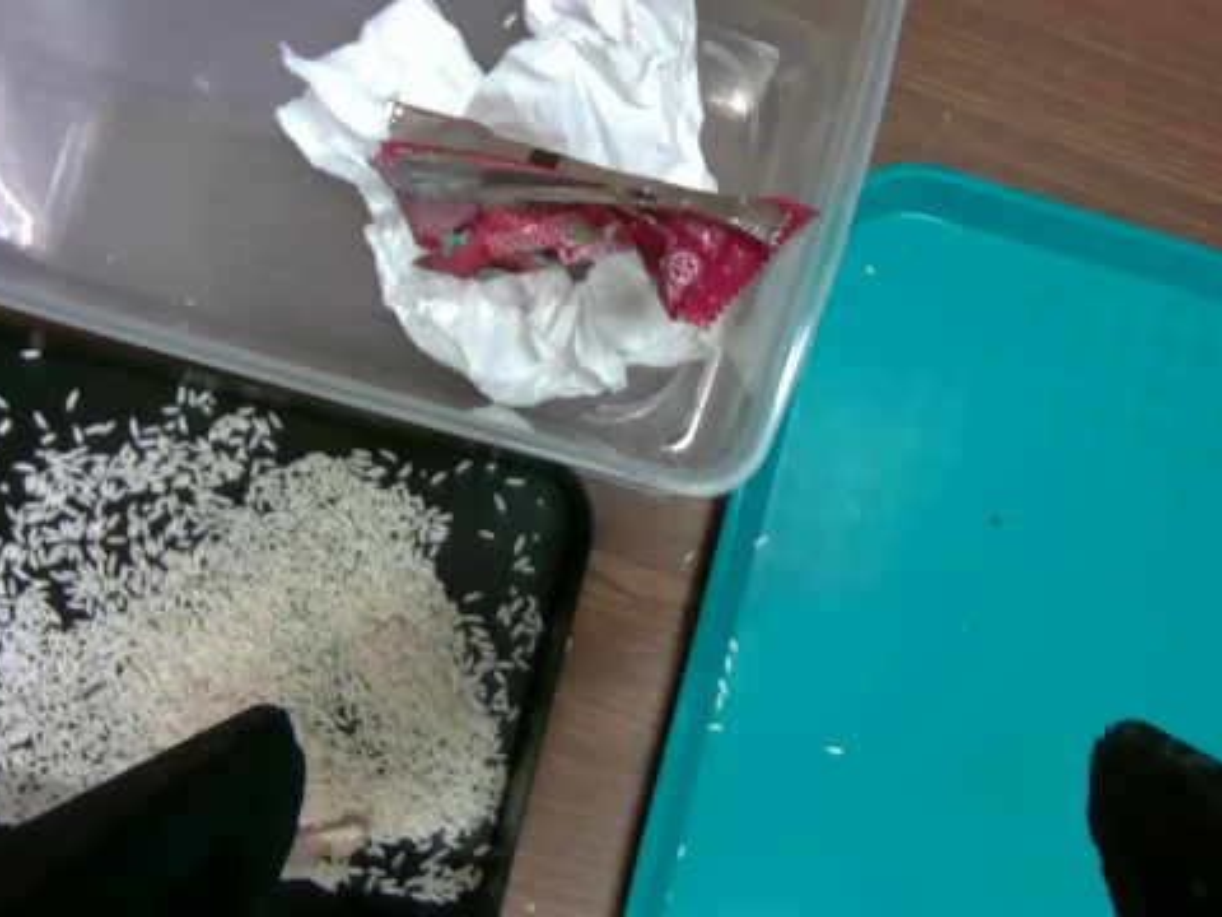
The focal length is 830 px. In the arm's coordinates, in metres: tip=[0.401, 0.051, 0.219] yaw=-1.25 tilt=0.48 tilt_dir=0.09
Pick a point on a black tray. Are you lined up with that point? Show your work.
Black tray: at (123, 378)
Going straight down, the gripper lands at: (628, 555)
Gap right in the picture ~ -0.182 m
Gap up in the picture ~ 0.064 m
Picture right, in the arm's axes = (cos(yaw), sin(yaw)) = (cos(-1.25), sin(-1.25)) = (0.315, -0.949)
Picture up, in the arm's axes = (-sin(yaw), cos(yaw)) = (0.949, 0.315)
Move = gap right * picture right + gap up * picture up = -0.182 * (0.315, -0.949) + 0.064 * (0.949, 0.315) = (0.003, 0.193) m
Goal = tip + move = (0.401, 0.051) + (0.003, 0.193) = (0.404, 0.244) m
Distance to move = sqrt(0.003**2 + 0.193**2) = 0.193 m
Lined up (within 0.02 m)? 0.193 >= 0.02, so no
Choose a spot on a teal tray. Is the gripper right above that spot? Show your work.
Teal tray: at (1101, 513)
Going straight down, the gripper lands at: (628, 555)
Gap right in the picture ~ 0.191 m
Gap up in the picture ~ 0.017 m
Picture right, in the arm's axes = (cos(yaw), sin(yaw)) = (cos(-1.25), sin(-1.25)) = (0.315, -0.949)
Picture up, in the arm's axes = (-sin(yaw), cos(yaw)) = (0.949, 0.315)
Move = gap right * picture right + gap up * picture up = 0.191 * (0.315, -0.949) + 0.017 * (0.949, 0.315) = (0.076, -0.176) m
Goal = tip + move = (0.401, 0.051) + (0.076, -0.176) = (0.477, -0.125) m
Distance to move = sqrt(0.076**2 + (-0.176)**2) = 0.192 m
Lined up (within 0.02 m)? 0.192 >= 0.02, so no
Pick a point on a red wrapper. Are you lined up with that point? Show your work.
Red wrapper: at (507, 217)
Going straight down, the gripper lands at: (628, 555)
Gap right in the picture ~ -0.040 m
Gap up in the picture ~ 0.111 m
Picture right, in the arm's axes = (cos(yaw), sin(yaw)) = (cos(-1.25), sin(-1.25)) = (0.315, -0.949)
Picture up, in the arm's axes = (-sin(yaw), cos(yaw)) = (0.949, 0.315)
Move = gap right * picture right + gap up * picture up = -0.040 * (0.315, -0.949) + 0.111 * (0.949, 0.315) = (0.093, 0.073) m
Goal = tip + move = (0.401, 0.051) + (0.093, 0.073) = (0.494, 0.124) m
Distance to move = sqrt(0.093**2 + 0.073**2) = 0.118 m
Lined up (within 0.02 m)? 0.118 >= 0.02, so no
